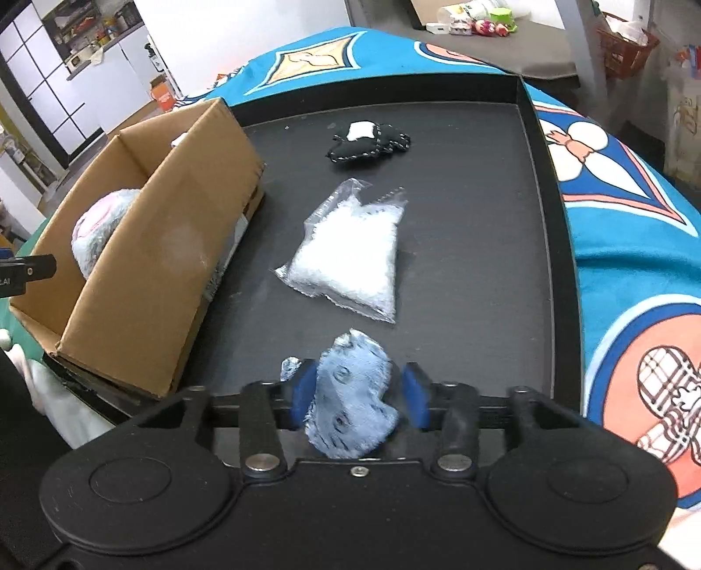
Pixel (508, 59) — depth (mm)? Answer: around 379 millimeters
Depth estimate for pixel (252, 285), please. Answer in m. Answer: around 0.218 meters
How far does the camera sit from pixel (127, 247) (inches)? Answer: around 5.5 inches
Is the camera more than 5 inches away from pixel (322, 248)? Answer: yes
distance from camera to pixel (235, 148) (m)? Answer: around 0.207 meters
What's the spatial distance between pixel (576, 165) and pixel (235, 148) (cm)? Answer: around 26.8 centimeters
